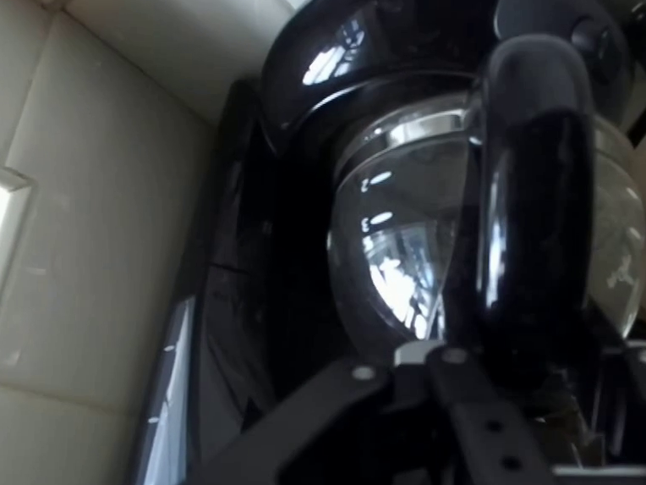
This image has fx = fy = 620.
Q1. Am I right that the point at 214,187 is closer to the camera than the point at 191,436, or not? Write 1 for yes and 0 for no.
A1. 0

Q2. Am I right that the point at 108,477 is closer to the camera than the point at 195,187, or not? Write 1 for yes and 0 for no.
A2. 1

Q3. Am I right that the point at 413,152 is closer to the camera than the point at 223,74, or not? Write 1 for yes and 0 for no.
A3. 1

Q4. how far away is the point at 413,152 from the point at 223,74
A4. around 145 mm

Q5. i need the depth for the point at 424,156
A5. around 194 mm

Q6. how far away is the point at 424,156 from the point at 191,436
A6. around 119 mm

